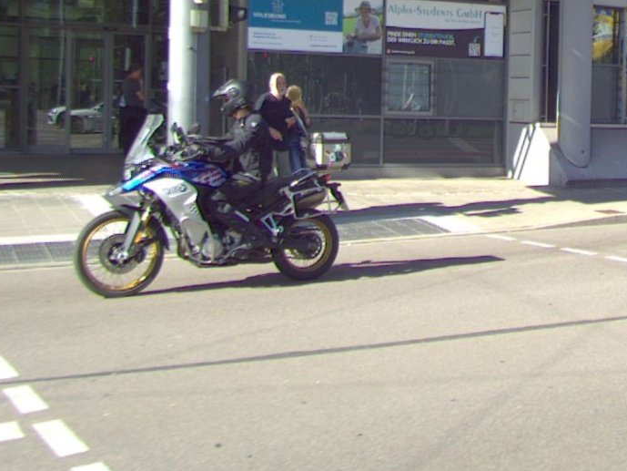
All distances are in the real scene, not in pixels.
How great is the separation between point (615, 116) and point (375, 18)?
4.93 m

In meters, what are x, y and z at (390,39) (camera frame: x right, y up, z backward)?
(1.37, 3.33, -15.86)

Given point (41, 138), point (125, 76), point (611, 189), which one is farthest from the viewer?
point (41, 138)

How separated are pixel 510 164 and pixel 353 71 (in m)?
3.41

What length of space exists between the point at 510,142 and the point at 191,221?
1010 cm

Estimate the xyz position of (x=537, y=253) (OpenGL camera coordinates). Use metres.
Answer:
(2.34, -0.20, -9.34)

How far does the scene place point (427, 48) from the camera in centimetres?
1603

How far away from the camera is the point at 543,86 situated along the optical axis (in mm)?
15802

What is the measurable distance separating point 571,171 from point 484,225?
4253 millimetres

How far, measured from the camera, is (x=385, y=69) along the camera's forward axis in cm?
1592

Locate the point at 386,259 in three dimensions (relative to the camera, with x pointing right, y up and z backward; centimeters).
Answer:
(75, -23, -920)

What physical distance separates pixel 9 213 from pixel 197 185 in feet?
16.5

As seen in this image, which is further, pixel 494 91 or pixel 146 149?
pixel 494 91

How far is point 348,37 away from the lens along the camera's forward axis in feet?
51.6

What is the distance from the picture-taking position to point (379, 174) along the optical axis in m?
16.2

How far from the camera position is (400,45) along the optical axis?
15973 mm

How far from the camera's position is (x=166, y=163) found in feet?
25.3

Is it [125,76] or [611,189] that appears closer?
[611,189]

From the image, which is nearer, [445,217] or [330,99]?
[445,217]

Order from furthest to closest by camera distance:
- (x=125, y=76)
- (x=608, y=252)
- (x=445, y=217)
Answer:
1. (x=125, y=76)
2. (x=445, y=217)
3. (x=608, y=252)

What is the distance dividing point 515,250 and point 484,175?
271 inches

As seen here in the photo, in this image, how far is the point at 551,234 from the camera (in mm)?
10706

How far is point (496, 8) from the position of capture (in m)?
16.2
